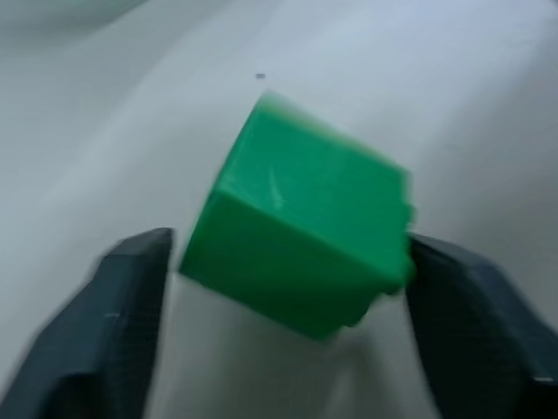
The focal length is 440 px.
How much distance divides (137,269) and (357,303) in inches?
1.70

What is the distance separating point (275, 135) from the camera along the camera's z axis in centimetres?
9.7

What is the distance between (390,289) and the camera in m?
0.083

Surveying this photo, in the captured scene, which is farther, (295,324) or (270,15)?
(270,15)

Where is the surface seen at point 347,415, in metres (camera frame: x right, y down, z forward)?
(0.015, 0.045, 0.097)

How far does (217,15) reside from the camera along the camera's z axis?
0.634 ft

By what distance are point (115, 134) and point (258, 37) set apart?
0.254 ft

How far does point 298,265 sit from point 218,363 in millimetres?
31

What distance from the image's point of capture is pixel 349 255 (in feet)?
0.272

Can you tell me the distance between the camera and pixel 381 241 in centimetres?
8.7

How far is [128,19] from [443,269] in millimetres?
169

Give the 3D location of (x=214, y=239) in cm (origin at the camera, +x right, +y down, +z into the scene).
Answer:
(-1.3, 0.6, 8.7)

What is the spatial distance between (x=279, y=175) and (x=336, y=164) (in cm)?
1.5

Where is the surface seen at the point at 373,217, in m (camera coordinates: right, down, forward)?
(0.019, 0.002, 0.091)

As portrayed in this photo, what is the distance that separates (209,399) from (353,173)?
0.058 meters

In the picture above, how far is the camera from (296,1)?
0.668ft

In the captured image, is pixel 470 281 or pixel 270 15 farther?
pixel 270 15

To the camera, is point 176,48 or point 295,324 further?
point 176,48

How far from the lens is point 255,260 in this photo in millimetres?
88

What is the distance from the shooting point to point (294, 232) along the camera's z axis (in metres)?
0.083

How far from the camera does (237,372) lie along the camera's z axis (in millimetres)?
97
